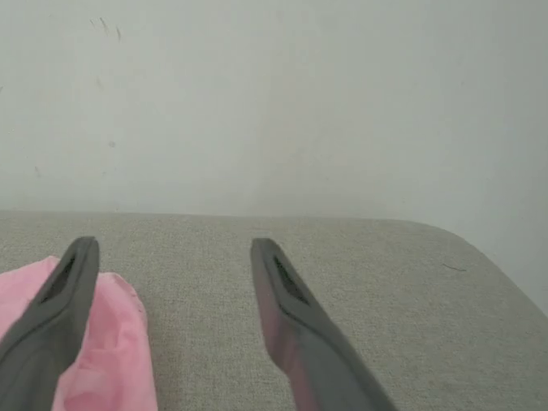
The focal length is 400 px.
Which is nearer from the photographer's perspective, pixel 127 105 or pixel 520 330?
pixel 520 330

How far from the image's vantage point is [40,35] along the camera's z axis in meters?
0.459

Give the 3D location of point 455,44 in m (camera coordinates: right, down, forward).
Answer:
(0.215, -0.196, 0.541)

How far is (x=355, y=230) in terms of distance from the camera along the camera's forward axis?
0.490m

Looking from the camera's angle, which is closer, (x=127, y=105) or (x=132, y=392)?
(x=132, y=392)

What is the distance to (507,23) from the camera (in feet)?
1.760

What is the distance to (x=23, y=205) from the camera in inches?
22.80

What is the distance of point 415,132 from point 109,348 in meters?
0.496

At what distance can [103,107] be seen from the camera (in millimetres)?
518

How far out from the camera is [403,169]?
24.55 inches

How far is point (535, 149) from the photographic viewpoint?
2.077ft

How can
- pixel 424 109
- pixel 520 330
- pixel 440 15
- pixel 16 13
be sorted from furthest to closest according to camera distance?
pixel 424 109 > pixel 440 15 > pixel 16 13 > pixel 520 330

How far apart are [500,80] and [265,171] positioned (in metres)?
0.314

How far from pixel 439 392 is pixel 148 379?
0.636ft

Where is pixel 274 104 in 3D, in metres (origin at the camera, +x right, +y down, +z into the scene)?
(0.000, -0.135, 0.549)

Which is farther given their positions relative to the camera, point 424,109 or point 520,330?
point 424,109

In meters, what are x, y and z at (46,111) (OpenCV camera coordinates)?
(-0.316, -0.133, 0.510)

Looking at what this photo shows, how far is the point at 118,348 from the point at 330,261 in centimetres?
23.5

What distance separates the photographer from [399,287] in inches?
15.67

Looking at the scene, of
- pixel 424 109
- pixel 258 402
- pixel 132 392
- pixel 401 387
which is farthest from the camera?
pixel 424 109

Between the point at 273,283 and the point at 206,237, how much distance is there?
0.342 meters

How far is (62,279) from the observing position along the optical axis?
0.083 m

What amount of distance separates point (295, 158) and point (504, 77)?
27.3 cm
